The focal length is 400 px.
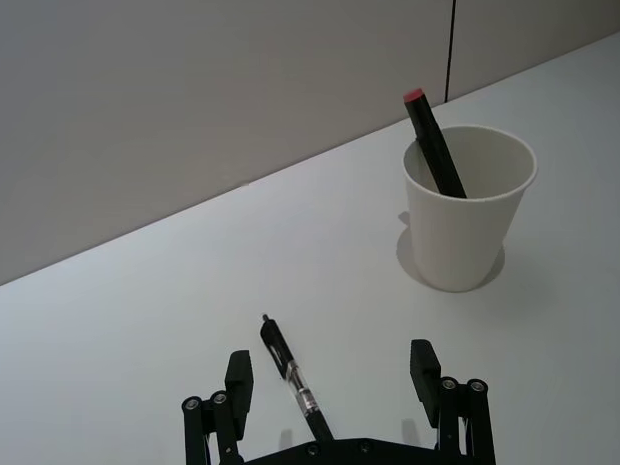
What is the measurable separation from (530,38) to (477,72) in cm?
9.2

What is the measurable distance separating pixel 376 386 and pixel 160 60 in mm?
331

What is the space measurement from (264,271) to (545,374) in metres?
0.238

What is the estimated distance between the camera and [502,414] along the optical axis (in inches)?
10.35

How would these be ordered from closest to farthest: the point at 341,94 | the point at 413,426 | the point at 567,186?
the point at 413,426, the point at 567,186, the point at 341,94

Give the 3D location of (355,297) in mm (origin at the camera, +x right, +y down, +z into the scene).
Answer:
(39, 56, 339)

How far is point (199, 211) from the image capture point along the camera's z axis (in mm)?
445

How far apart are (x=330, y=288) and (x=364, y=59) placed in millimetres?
268

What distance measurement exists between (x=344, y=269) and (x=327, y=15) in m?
0.257

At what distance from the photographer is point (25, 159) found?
352mm

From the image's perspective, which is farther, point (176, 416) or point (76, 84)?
point (76, 84)

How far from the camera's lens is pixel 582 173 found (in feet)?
1.336

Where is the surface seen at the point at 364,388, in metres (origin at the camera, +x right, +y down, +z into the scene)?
(0.040, 0.113, 0.286)

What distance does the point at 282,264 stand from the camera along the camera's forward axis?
37.3 cm

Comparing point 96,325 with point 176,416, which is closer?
point 176,416

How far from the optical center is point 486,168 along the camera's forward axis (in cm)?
29.9

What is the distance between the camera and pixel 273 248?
38.8cm

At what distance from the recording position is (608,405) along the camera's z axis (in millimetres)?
258

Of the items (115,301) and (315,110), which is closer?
(115,301)

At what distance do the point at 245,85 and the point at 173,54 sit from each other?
7.6 cm

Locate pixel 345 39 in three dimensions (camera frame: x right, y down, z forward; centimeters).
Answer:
(3.8, -20.8, 42.0)

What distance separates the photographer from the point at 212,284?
367 millimetres

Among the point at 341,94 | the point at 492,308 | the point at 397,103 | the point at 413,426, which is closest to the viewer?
the point at 413,426
